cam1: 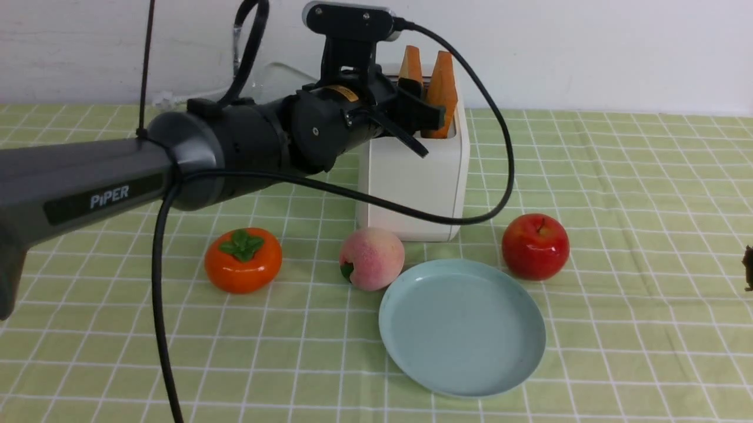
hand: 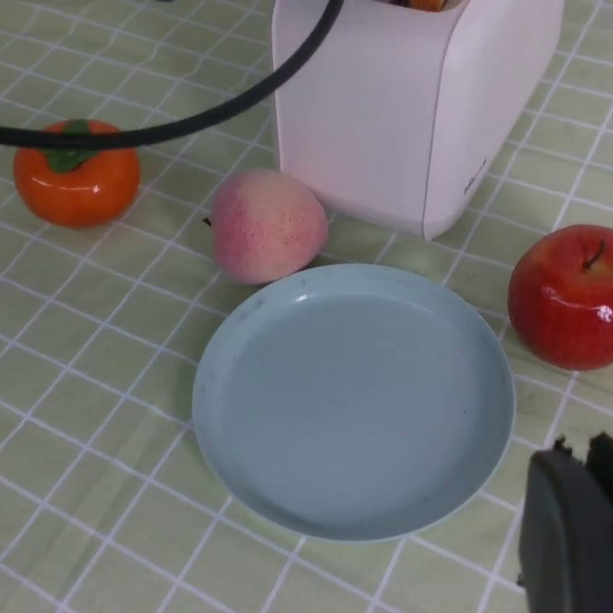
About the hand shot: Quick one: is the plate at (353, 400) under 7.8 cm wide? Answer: no
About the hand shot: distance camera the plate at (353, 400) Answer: about 46.5 cm
